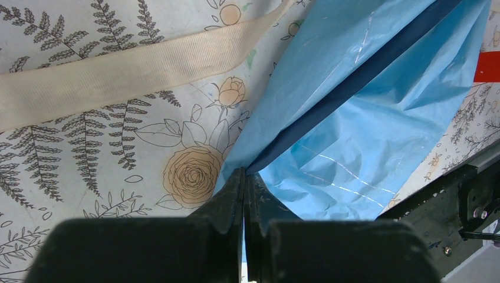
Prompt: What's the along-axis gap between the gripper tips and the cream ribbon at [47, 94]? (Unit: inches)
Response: About 0.6 in.

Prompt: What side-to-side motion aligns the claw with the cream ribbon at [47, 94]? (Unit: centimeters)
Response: Left 9.7 cm.

